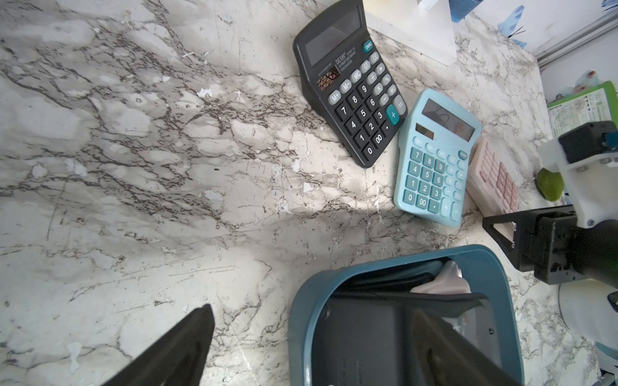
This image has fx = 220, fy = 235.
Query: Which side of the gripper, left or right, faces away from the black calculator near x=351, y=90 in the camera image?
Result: Left
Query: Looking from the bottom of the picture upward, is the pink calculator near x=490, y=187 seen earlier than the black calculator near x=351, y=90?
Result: Yes
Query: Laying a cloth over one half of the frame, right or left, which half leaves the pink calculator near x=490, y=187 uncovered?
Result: Left
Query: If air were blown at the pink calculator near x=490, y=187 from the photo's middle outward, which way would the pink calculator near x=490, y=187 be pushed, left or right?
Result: Right
